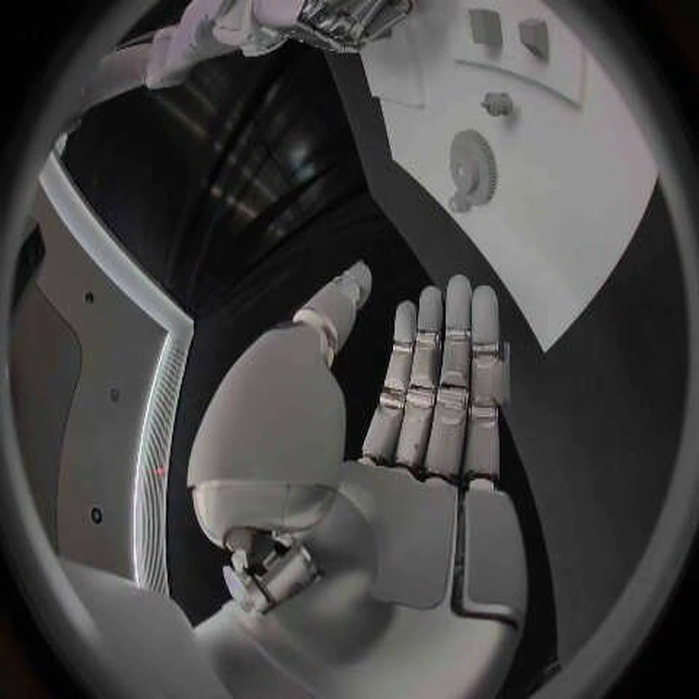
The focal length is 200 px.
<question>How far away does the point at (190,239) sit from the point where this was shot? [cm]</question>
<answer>Approximately 105.7 centimeters.</answer>
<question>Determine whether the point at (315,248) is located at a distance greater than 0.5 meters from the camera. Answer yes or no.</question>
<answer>Yes.</answer>
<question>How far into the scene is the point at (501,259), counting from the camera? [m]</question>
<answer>Approximately 0.155 meters.</answer>
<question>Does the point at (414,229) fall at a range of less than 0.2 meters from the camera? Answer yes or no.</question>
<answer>No.</answer>
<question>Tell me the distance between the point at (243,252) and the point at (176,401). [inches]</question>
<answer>Approximately 44.0 inches.</answer>
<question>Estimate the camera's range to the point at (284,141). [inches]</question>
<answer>Approximately 31.8 inches.</answer>
